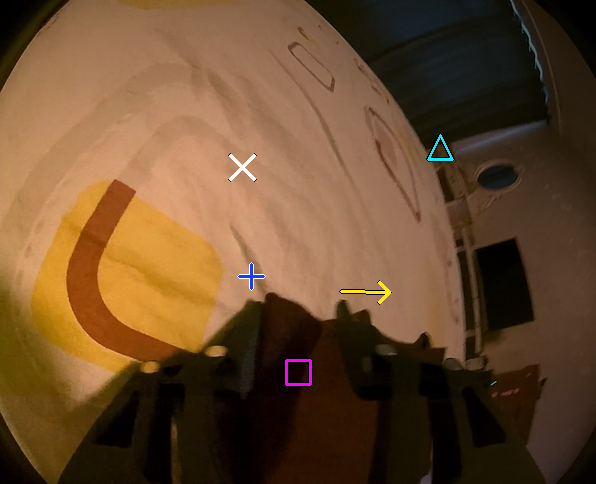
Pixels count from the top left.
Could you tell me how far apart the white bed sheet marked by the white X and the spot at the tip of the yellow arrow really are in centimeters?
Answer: 18.1cm
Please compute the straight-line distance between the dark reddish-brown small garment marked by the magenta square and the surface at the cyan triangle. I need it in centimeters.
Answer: 312.4cm
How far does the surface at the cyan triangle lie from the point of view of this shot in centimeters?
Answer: 227.5cm
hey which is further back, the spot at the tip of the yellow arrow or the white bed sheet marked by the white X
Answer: the spot at the tip of the yellow arrow
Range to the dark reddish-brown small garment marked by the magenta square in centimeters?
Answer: 10.0cm
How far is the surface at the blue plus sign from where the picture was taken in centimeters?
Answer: 10.7cm
